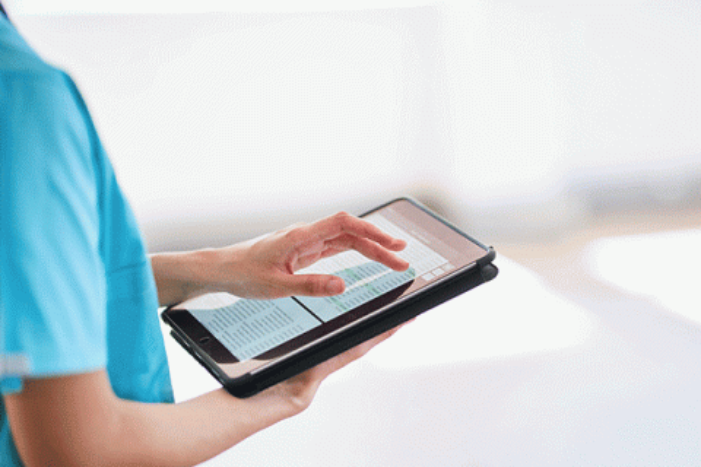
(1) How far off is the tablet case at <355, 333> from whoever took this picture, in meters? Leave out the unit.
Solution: 0.734
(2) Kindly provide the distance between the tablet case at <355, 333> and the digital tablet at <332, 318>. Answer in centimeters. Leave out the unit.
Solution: 2.1
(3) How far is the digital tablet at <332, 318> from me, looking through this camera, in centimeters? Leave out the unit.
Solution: 74.4
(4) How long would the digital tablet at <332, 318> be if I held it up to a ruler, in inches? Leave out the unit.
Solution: 8.9
